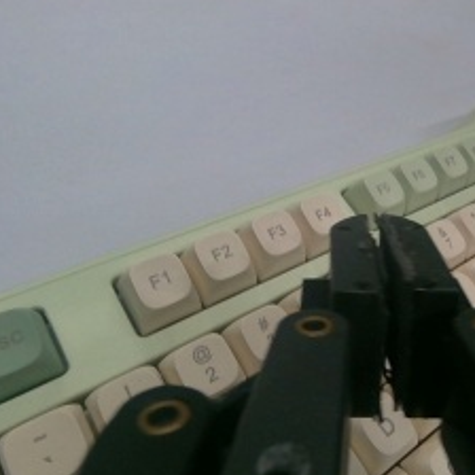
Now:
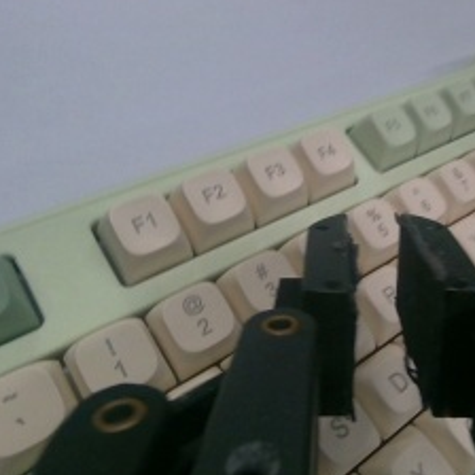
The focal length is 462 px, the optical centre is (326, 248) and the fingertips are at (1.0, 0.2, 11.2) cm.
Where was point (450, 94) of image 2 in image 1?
[436, 158]
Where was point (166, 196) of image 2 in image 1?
[178, 254]
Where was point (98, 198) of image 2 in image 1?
[116, 256]
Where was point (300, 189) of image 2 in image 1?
[299, 248]
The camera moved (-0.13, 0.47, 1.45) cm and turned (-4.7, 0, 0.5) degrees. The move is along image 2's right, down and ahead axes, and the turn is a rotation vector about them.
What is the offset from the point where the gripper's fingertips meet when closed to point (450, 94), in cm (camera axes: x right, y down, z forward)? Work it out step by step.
Same point in image 1: (436, 158)
Lens distortion: small
Without the rotation = (436, 158) rotated by (4.7, 0, -0.5) degrees = (437, 117)
Parallax in y = 117 - 94 = 23 px
Pixels from centre = 117 - 248 = -131 px
Depth = (focal length × move down - pixels from centre × move ahead) / parallax = (462 × 0.47 - (-131) × 1.45) / 23 = (217.14 - (-189.95)) / 23 = 407.09 / 23 = 17.7 cm
Right of the camera = (x - centre x) × depth / focal length = (450 - 326) × 17.7 / 462 = 4.8 cm
Down from the camera = (y - centre y) × depth / focal length = (94 - 248) × 17.7 / 462 = -5.9 cm
Offset = (right, down, depth) - fingertips = (4.8, -5.9, 17.7) - (1.0, 0.2, 11.2) = (3.8, -6.1, 6.5) cm
Is that point where the fingertips would close? no
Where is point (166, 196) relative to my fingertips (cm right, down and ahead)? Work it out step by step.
Same point in image 1: (178, 254)
Lens distortion: small
Without the rotation = (178, 254) rotated by (4.7, 0, -0.5) degrees = (178, 217)
Parallax in y = 217 - 196 = 21 px
Pixels from centre = 217 - 248 = -31 px
Depth = (focal length × move down - pixels from centre × move ahead) / parallax = (462 × 0.47 - (-31) × 1.45) / 21 = (217.14 - (-44.95)) / 21 = 262.09 / 21 = 12.5 cm
Right of the camera = (x - centre x) × depth / focal length = (166 - 326) × 12.5 / 462 = -4.3 cm
Down from the camera = (y - centre y) × depth / focal length = (196 - 248) × 12.5 / 462 = -1.4 cm
Offset = (right, down, depth) - fingertips = (-4.3, -1.4, 12.5) - (1.0, 0.2, 11.2) = (-5.3, -1.6, 1.3) cm
Is that point where the fingertips would close? no
